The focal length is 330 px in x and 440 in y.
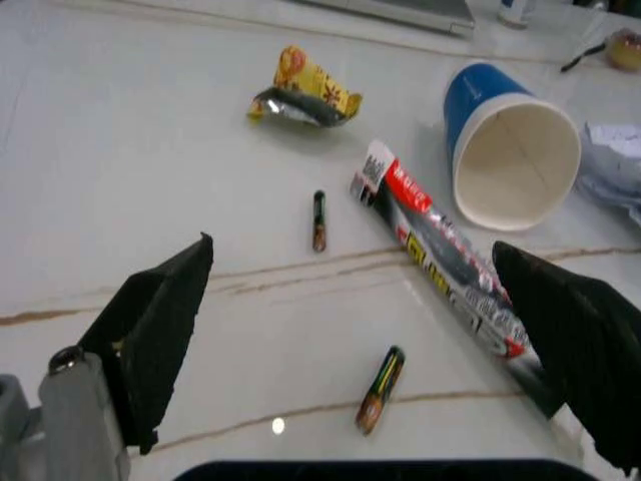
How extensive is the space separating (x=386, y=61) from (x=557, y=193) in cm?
24.9

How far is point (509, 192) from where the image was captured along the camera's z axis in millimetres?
269

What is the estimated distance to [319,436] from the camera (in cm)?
17.3

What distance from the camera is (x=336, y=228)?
0.835ft

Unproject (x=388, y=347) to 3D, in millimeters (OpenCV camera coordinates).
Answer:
(44, 50, 205)

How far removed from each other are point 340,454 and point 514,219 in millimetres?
212

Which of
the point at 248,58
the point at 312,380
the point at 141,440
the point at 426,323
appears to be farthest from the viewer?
the point at 248,58

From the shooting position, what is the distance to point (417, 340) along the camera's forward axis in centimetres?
21.1

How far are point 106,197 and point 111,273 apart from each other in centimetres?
5.9

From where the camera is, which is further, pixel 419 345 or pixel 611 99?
pixel 611 99

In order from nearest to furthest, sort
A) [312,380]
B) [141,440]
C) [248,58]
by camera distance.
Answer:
[141,440]
[312,380]
[248,58]

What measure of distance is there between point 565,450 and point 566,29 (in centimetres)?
64.8

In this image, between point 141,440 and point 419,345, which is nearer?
point 141,440

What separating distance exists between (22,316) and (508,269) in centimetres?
25.4

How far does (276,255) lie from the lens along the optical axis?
9.25 inches

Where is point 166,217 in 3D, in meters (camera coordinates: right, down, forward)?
(-0.113, -0.014, 0.242)

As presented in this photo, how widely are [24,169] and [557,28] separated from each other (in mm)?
790

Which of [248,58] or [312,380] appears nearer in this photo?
[312,380]

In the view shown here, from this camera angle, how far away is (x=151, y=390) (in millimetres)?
77

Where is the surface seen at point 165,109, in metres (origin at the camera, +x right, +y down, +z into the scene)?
(-0.149, -0.097, 0.314)

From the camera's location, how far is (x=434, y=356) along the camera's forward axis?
206 millimetres

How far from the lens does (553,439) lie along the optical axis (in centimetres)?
18.6

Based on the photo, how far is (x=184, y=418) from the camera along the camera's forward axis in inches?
6.70
